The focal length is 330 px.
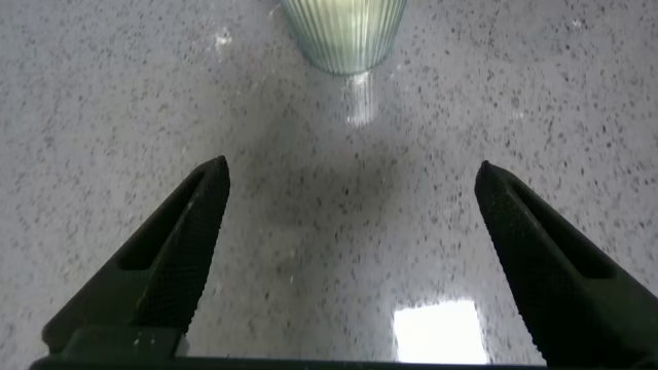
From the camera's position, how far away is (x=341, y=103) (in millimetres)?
238

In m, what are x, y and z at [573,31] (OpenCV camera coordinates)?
(0.172, -0.105, 0.226)

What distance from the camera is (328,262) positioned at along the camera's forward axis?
0.226 m

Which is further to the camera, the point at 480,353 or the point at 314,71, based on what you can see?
the point at 314,71

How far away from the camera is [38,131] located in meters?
0.262

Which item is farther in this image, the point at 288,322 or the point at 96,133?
the point at 96,133

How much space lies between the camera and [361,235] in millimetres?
225

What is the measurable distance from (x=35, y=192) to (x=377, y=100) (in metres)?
0.271

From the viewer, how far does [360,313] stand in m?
0.220

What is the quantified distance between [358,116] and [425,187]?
0.222ft

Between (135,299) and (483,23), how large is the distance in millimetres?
264

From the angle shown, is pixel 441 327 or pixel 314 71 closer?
pixel 441 327

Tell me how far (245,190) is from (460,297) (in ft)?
0.531

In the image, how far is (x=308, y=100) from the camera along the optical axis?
0.241m

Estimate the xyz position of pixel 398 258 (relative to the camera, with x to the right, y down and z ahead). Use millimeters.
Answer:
(50, 50, 221)

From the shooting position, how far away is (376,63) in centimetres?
23.4

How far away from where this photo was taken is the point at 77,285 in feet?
0.797

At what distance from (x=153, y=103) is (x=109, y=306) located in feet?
0.735

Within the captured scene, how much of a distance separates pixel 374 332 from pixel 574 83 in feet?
0.702

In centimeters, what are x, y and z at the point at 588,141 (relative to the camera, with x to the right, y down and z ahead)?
(17.5, -2.8, 21.7)

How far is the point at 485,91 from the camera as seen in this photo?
0.228 m
